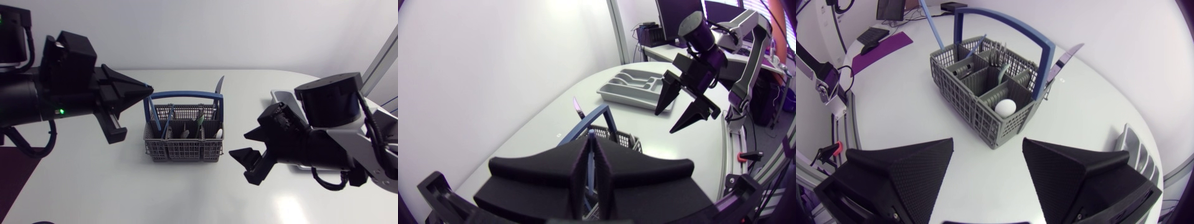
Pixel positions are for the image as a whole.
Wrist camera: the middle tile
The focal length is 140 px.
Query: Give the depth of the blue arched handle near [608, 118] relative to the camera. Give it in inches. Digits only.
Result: 12.6
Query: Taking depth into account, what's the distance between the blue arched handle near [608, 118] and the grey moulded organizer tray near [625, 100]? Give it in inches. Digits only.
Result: 12.5
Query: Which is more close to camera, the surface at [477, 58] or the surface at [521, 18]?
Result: surface at [477, 58]
